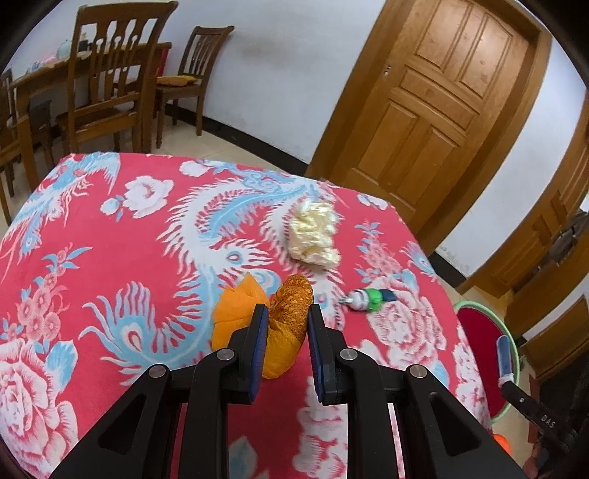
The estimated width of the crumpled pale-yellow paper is 4.0cm.
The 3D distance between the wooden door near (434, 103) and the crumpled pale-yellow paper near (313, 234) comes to 144.7cm.
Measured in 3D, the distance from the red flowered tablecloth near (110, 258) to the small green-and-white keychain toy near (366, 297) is 22.0cm.
